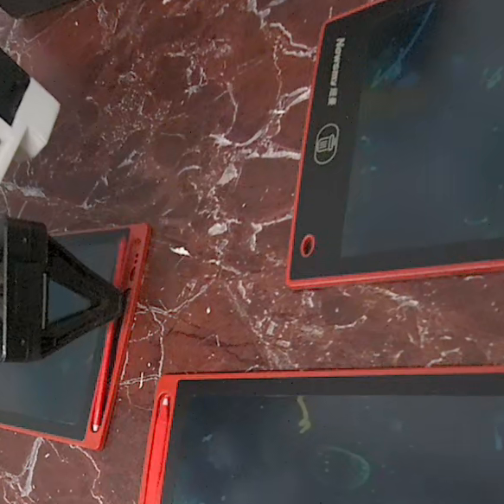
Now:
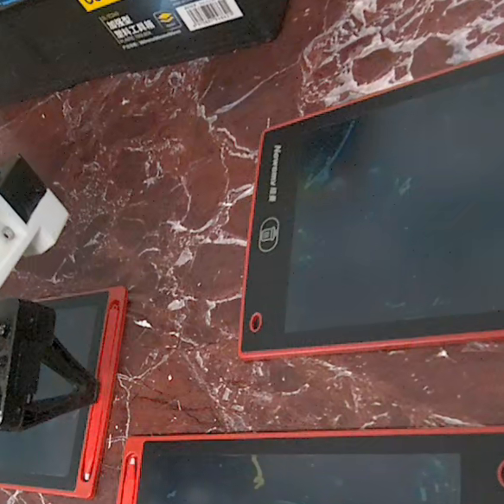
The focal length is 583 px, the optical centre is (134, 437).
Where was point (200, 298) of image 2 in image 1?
[245, 221]
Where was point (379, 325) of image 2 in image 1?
[455, 246]
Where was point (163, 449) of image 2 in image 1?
[198, 388]
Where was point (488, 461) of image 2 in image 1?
out of view
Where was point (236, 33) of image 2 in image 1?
out of view
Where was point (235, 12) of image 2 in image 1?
out of view
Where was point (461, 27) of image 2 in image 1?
out of view
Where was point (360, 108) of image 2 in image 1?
out of view
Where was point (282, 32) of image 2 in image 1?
out of view
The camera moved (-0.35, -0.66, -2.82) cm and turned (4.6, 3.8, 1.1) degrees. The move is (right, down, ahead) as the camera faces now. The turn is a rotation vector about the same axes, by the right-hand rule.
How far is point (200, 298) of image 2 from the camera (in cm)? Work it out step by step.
In image 1: (245, 221)
Lens distortion: small, but non-square pixels can throw off triangulation
Estimated depth ≈ 37.8 cm
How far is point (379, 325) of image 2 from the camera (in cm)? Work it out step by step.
In image 1: (455, 246)
Lens distortion: small, but non-square pixels can throw off triangulation
Estimated depth ≈ 30.2 cm
